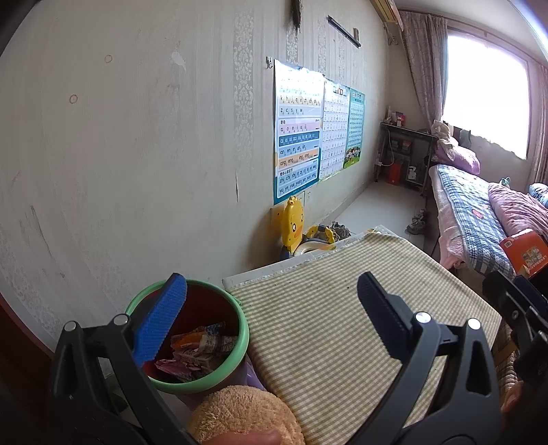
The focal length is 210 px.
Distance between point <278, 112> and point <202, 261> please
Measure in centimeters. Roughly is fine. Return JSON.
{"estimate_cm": 60}
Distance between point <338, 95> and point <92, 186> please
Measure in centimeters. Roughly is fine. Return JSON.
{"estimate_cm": 123}
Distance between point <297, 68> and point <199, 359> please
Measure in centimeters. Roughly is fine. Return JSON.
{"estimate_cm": 99}
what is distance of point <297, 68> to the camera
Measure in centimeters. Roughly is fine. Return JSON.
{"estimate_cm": 70}
